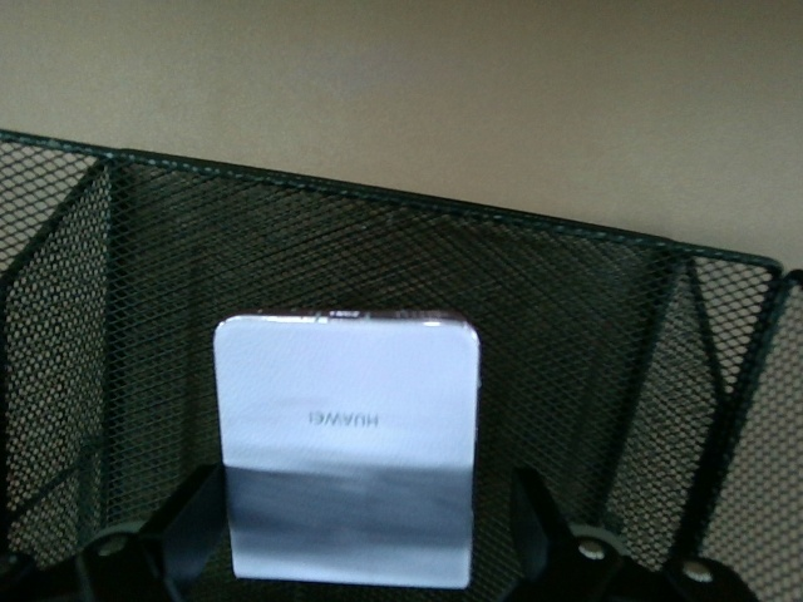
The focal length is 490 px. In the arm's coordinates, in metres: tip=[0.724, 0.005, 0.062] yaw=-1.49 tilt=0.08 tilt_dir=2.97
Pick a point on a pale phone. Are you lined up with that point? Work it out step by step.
Pale phone: pixel (348, 452)
Where the gripper would land: (372, 479)
Gap right in the image: about -0.004 m
Gap up in the image: about 0.024 m
Image right, in the arm's axes = (cos(yaw), sin(yaw)) = (cos(-1.49), sin(-1.49)) = (0.081, -0.997)
Image up, in the arm's axes = (-sin(yaw), cos(yaw)) = (0.997, 0.081)
Move = gap right * image right + gap up * image up = -0.004 * (0.081, -0.997) + 0.024 * (0.997, 0.081) = (0.024, 0.006) m
New position = tip + move = (0.724, 0.005) + (0.024, 0.006) = (0.748, 0.011) m
Length of the move = sqrt(0.024^2 + 0.006^2) = 0.025 m
Lined up (within 0.02 m)? 0.025 >= 0.02, so no
